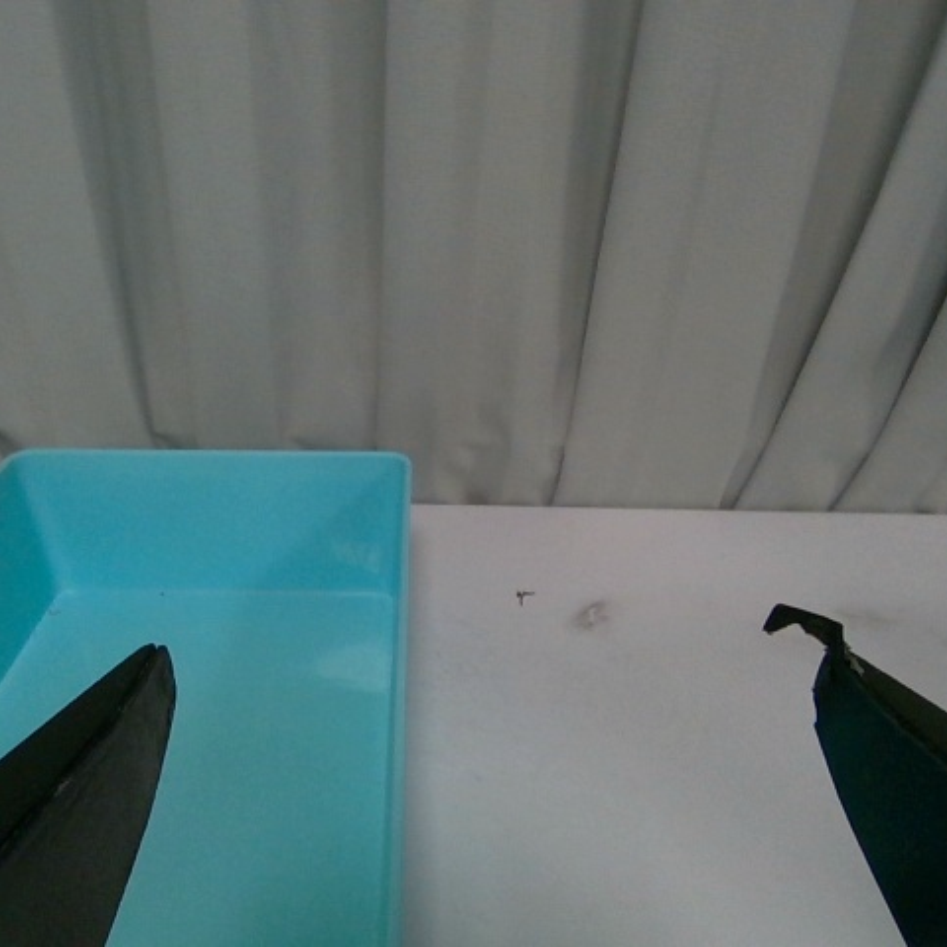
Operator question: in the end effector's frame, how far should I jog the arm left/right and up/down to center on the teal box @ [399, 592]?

It's 13 mm to the left and 173 mm down.

